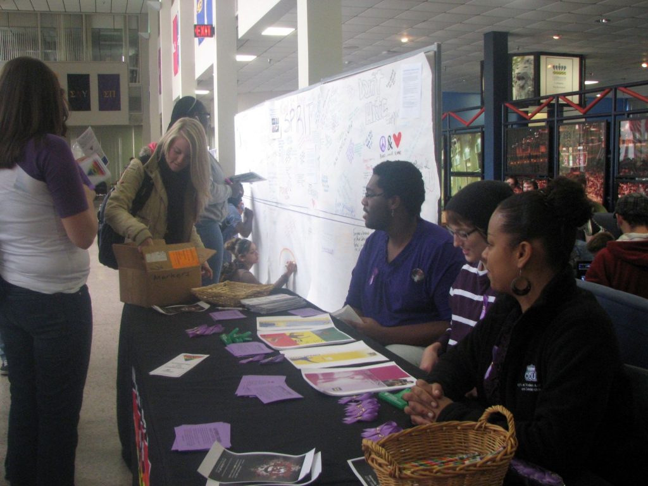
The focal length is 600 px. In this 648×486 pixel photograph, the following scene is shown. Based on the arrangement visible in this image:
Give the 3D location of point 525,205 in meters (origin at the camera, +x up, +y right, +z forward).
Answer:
(0.08, 0.41, 1.23)

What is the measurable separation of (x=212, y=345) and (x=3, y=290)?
66 cm

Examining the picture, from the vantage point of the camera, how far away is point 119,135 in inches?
606

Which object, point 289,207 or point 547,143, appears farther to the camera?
point 547,143

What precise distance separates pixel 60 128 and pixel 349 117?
1.70 metres

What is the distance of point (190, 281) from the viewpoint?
2549 mm

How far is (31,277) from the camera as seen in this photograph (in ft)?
6.07

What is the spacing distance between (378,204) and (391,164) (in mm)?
177

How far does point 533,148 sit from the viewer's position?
7816 millimetres

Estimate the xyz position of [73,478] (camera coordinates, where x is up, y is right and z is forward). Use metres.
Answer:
(-0.79, -0.84, 2.03)

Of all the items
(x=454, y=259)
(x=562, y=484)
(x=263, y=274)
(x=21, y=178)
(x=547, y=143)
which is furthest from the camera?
(x=547, y=143)

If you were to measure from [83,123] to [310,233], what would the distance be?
12.0 m

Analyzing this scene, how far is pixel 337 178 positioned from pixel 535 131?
521 cm

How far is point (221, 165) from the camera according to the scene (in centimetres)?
661

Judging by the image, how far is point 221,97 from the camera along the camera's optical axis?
6.38 meters

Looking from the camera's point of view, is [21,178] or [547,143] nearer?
[21,178]

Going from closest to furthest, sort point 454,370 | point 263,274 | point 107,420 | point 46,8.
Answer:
1. point 454,370
2. point 107,420
3. point 263,274
4. point 46,8

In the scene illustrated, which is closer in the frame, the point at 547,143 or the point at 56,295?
the point at 56,295

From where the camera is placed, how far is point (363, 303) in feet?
8.16

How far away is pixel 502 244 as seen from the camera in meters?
1.24

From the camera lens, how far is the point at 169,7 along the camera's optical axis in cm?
1126

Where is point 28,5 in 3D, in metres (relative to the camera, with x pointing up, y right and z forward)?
(5.39, -6.72, 13.71)

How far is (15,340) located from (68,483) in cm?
50
